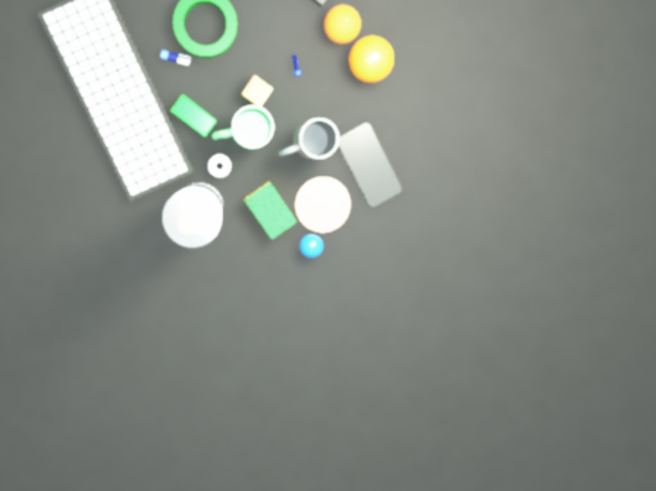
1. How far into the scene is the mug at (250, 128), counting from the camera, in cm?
119.0
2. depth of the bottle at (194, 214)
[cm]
89.4
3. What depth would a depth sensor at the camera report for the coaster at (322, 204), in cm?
122.9
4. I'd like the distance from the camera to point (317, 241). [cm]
120.4
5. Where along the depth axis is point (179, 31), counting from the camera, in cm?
113.1
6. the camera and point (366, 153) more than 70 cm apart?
Yes
